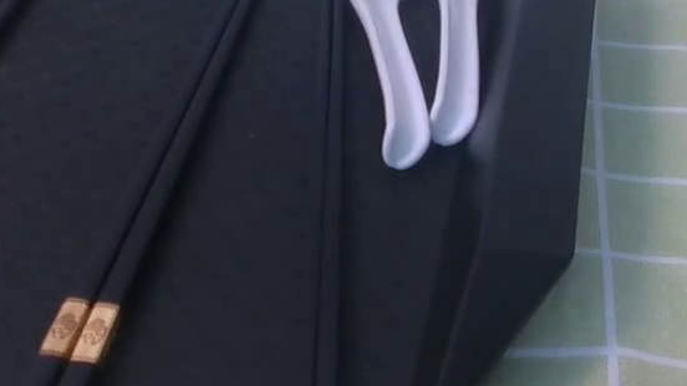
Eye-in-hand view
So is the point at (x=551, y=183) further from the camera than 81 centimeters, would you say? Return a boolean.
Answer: false
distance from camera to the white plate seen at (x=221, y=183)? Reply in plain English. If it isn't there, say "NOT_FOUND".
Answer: NOT_FOUND
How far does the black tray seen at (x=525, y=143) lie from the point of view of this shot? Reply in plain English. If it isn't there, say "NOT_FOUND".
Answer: I'd estimate 33.8 centimeters.
